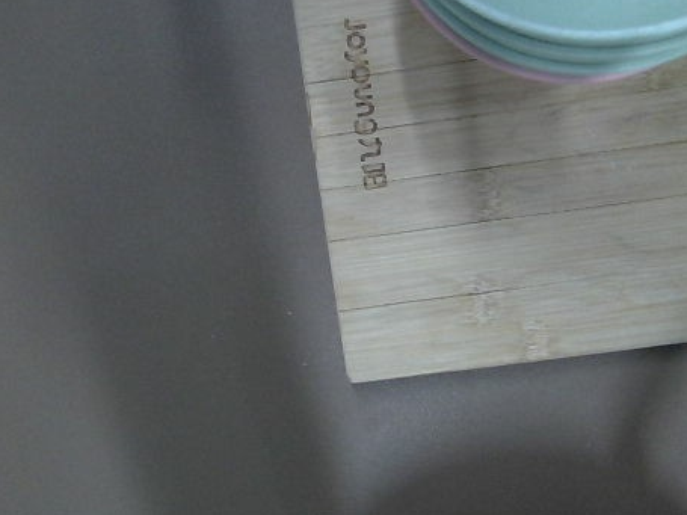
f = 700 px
Q1. Estimate how far from the lens the point at <650, 74> is.
A1. ~28.5 centimeters

Q2. How far is it from the point at <645, 452> over to the point at <47, 169>?
A2. ~30.5 centimeters

Q3. What's the distance from my viewpoint to the point at <227, 348>?
A3. ~32.7 centimeters

Q4. In three-dimensional space, how far apart are the point at <227, 348> and the point at <293, 245>?
A4. ~5.8 centimeters

Q5. What's the range from the camera to the point at <47, 169>?
A5. ~32.2 centimeters

Q6. How far off is the point at <293, 245> from whoever took this picture?
A6. ~31.9 centimeters

Q7. The point at <650, 74> from the point at <178, 38>, distance?
A7. ~20.2 centimeters

Q8. i need the depth for the point at <178, 38>
A8. ~31.0 centimeters

